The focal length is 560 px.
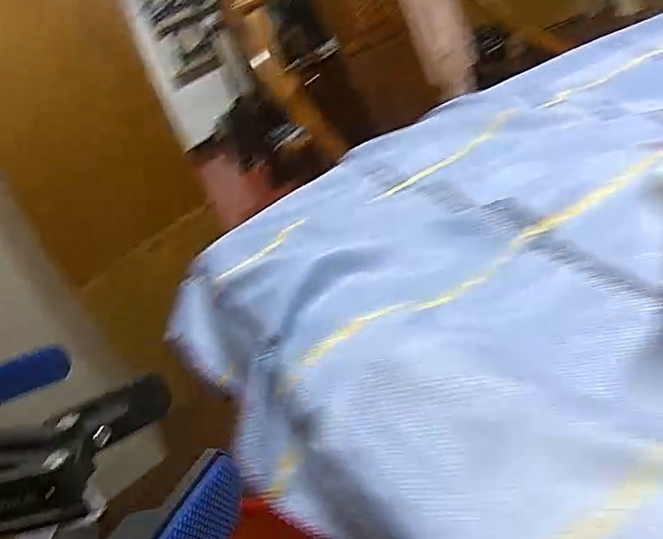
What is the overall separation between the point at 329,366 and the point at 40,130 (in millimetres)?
1618

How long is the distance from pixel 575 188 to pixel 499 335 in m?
0.132

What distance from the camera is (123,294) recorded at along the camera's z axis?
5.582ft

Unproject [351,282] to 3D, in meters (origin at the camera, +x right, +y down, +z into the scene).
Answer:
(0.011, 0.007, 0.311)

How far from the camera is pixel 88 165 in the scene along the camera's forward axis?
1.594 meters

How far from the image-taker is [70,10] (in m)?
1.460

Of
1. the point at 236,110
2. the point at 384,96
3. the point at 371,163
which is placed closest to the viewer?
the point at 371,163

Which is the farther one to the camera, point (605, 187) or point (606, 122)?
point (606, 122)

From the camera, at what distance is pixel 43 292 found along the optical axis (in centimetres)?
132.2

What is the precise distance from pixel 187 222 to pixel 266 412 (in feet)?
5.037

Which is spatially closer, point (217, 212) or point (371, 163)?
point (371, 163)

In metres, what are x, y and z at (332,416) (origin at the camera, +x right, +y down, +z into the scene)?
(-0.001, 0.061, 0.232)

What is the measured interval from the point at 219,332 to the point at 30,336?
114.6cm

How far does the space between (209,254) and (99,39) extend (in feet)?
4.683

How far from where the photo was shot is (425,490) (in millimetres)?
183

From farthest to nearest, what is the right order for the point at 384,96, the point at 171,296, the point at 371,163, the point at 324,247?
the point at 171,296 → the point at 384,96 → the point at 371,163 → the point at 324,247

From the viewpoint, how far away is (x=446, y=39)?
1849mm

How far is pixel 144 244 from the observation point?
170.6cm

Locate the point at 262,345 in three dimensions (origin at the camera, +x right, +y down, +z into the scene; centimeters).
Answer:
(-3.8, 4.0, 29.9)

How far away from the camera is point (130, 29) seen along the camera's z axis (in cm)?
153.9

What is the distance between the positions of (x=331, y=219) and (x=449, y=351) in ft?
0.592

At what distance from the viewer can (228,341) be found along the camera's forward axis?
0.348 m

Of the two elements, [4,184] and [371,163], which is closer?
[371,163]
